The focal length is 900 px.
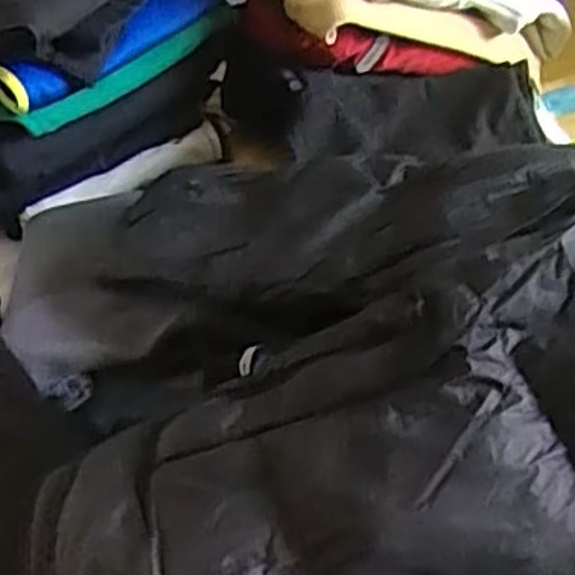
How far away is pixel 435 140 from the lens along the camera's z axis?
32.87 inches

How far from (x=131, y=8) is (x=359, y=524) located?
559mm

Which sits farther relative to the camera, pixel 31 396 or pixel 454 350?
pixel 31 396

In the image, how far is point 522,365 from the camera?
50.6 centimetres

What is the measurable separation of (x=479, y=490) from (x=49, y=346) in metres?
0.428

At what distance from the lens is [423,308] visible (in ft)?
1.705

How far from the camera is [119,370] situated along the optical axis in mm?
774

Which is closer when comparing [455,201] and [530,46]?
[455,201]

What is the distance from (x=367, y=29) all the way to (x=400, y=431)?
49.3cm

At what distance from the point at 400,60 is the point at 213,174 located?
0.831ft

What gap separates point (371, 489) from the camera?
1.594 ft

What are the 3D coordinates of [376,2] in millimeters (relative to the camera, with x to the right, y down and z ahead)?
(85, -272, 843)

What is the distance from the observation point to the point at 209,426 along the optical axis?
55.8 centimetres

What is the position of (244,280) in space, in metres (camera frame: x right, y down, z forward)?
(-0.034, -0.005, 0.711)

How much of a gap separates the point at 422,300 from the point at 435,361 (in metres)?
0.040

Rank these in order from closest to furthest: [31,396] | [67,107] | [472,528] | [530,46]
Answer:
[472,528] → [31,396] → [67,107] → [530,46]

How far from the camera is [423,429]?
0.488 m

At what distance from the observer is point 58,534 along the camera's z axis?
1.788ft

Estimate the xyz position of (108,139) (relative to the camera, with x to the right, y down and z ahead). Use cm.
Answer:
(-18.5, -15.4, 94.0)

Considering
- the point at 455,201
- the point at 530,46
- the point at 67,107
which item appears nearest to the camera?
the point at 455,201

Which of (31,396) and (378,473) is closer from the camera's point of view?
(378,473)

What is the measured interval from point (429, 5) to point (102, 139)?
0.360 metres

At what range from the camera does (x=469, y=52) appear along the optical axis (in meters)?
0.924
